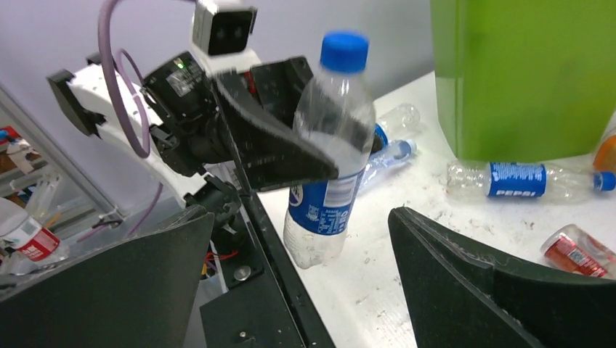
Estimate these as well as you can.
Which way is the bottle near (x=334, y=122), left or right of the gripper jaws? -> Right.
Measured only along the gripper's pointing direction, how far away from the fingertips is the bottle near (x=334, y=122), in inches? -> 3.2 inches.
